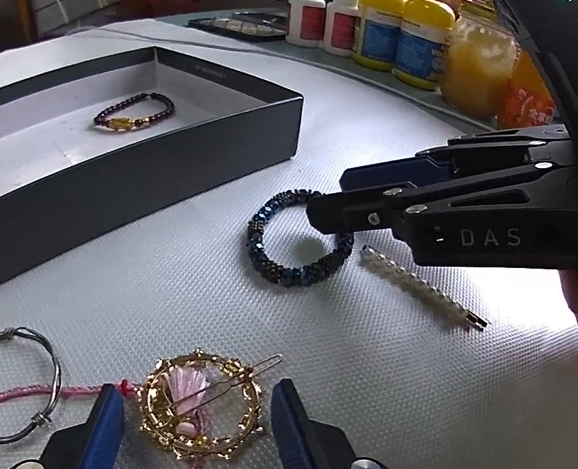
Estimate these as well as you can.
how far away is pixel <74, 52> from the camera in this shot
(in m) Approximately 0.446m.
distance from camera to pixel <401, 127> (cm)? Somewhere near 33.0cm.
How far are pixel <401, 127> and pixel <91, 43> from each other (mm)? I get 437mm.
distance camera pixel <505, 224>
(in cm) Looks like 10.6cm.
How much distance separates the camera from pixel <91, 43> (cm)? It's roughly 48.5cm from the lens.
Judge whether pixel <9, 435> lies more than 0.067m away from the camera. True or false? True
